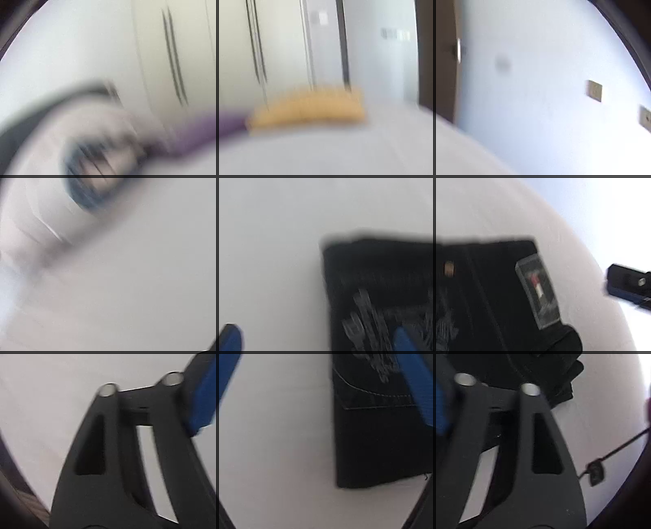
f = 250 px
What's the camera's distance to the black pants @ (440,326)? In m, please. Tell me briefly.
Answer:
Depth: 0.222 meters.
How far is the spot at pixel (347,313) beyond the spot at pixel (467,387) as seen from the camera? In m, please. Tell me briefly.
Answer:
0.170 meters more distance.
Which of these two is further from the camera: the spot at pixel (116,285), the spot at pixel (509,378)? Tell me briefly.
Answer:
The spot at pixel (116,285), by depth.
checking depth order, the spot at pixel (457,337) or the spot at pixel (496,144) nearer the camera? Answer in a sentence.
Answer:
The spot at pixel (457,337) is the nearer one.
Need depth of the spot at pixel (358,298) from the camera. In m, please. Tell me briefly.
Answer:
Looks like 0.246 meters.
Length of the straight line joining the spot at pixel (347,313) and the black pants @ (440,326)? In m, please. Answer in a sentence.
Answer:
That's roughly 0.091 meters.
